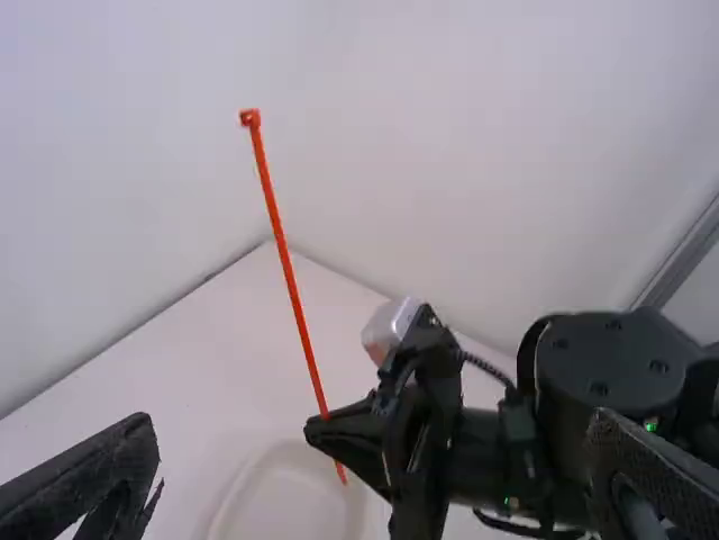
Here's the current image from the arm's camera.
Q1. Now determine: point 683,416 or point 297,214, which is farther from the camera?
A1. point 297,214

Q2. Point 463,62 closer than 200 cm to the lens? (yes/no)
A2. yes

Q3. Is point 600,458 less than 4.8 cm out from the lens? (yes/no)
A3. no

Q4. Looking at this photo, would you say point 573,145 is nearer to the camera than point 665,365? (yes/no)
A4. no

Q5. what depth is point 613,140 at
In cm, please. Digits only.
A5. 80.1

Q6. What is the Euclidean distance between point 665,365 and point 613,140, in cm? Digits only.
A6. 75.6

